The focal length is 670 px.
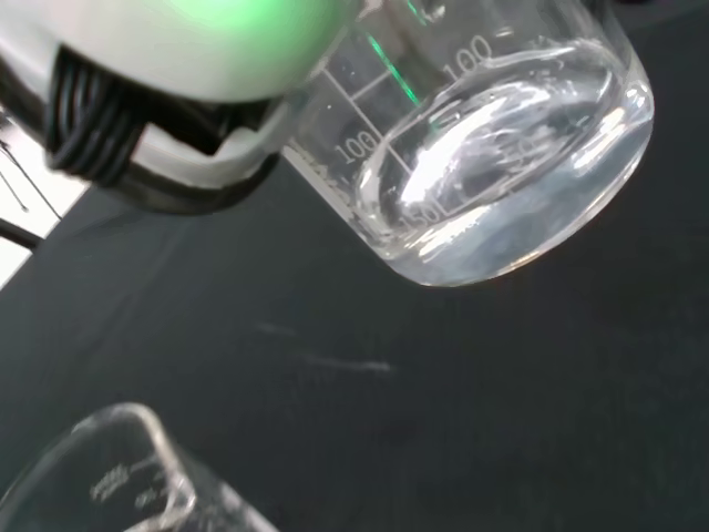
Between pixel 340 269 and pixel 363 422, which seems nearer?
pixel 363 422

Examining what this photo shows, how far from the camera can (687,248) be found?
0.29m

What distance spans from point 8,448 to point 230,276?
180 mm

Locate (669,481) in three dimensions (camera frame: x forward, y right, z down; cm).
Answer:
(22.8, 10.4, 7.2)

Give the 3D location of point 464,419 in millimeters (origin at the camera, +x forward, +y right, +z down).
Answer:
(284, 45, 64)

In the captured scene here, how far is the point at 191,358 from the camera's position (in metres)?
0.42

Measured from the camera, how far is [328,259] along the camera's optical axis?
1.394ft

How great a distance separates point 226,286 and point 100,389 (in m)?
0.10

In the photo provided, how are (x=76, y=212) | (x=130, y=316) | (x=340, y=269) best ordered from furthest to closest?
1. (x=76, y=212)
2. (x=130, y=316)
3. (x=340, y=269)

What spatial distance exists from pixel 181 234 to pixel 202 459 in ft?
0.85

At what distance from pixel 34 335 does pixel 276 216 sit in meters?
0.23

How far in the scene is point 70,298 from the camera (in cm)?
57.2

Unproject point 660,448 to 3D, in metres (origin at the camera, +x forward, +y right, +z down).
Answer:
(0.237, 0.105, 0.063)

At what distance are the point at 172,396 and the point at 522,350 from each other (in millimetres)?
211

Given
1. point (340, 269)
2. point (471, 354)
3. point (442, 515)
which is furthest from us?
point (340, 269)

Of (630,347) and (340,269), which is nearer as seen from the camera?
(630,347)

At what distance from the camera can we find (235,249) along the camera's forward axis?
495 mm

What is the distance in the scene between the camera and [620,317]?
0.927ft

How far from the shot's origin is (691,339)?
0.853 feet

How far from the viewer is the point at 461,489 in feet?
0.86

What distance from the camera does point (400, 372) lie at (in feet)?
1.05

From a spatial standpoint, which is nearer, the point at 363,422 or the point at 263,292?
the point at 363,422

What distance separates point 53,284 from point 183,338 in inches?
9.35
